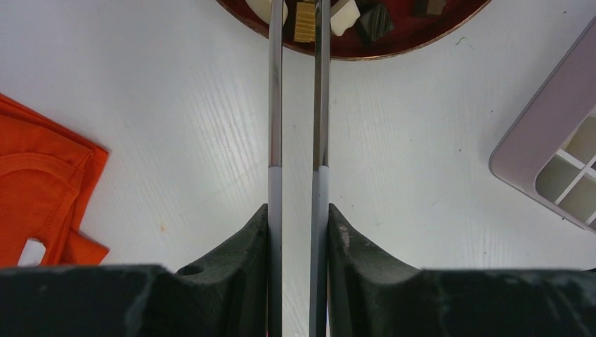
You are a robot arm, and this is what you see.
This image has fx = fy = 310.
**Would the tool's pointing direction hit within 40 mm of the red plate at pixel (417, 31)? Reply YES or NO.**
NO.

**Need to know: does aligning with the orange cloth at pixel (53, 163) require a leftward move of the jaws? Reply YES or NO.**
YES.

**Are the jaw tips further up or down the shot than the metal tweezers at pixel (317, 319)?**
Up.

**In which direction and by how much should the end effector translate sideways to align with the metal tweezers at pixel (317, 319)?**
Right 7 mm.

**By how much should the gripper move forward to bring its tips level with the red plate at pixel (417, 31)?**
Approx. 172 mm.

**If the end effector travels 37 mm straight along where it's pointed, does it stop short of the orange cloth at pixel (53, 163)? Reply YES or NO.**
YES.

